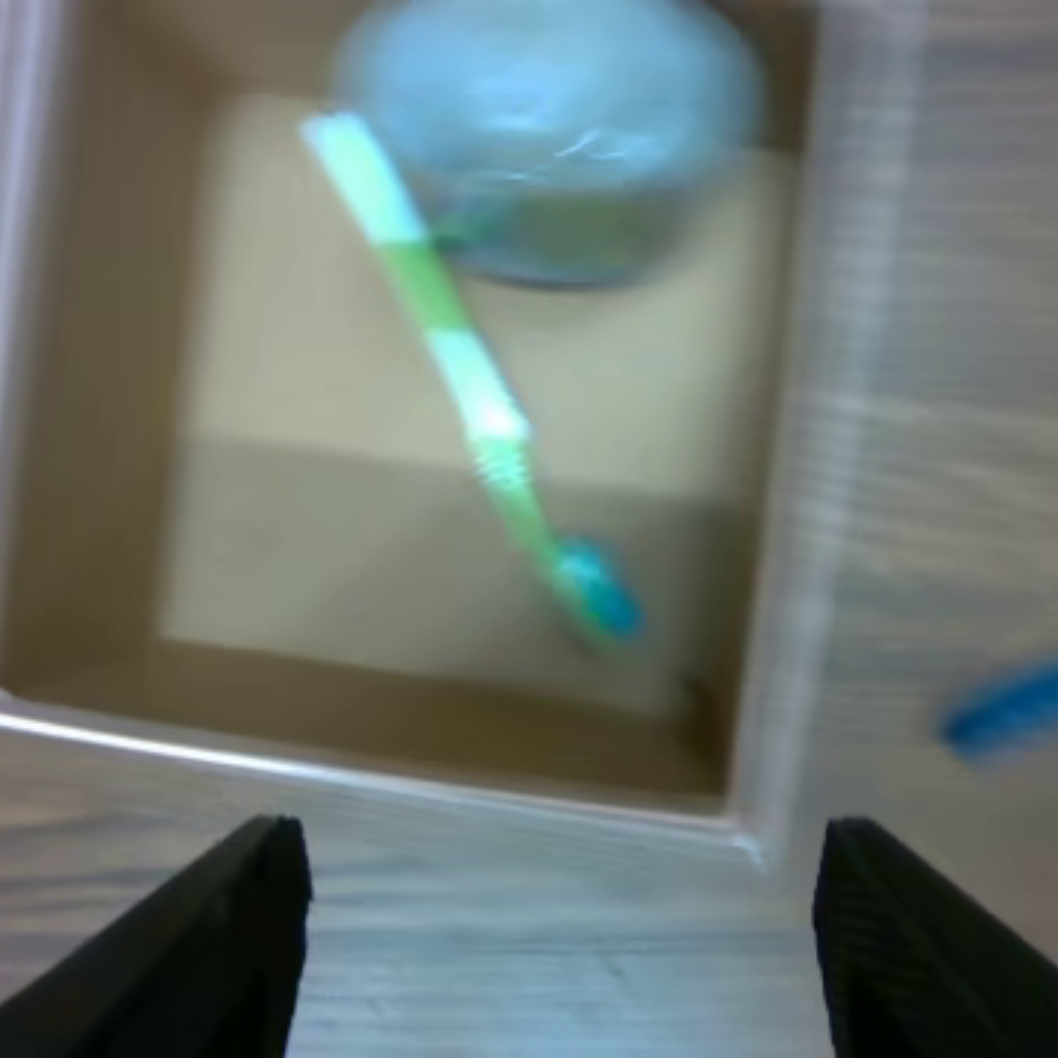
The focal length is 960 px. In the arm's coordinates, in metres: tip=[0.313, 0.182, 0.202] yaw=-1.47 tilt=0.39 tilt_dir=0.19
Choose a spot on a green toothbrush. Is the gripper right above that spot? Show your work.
Green toothbrush: at (574, 571)
Going straight down, the gripper lands at: (571, 610)
Gap right in the picture ~ 0.001 m
Gap up in the picture ~ 0.012 m
Picture right, in the arm's axes = (cos(yaw), sin(yaw)) = (cos(-1.47), sin(-1.47)) = (0.101, -0.995)
Picture up, in the arm's axes = (-sin(yaw), cos(yaw)) = (0.995, 0.101)
Move = gap right * picture right + gap up * picture up = 0.001 * (0.101, -0.995) + 0.012 * (0.995, 0.101) = (0.012, 0.000) m
Target = tip + move = (0.313, 0.182) + (0.012, 0.000) = (0.325, 0.182) m
Distance to move = sqrt(0.012**2 + 0.000**2) = 0.012 m
Lined up (within 0.02 m)? 0.012 < 0.02, so yes
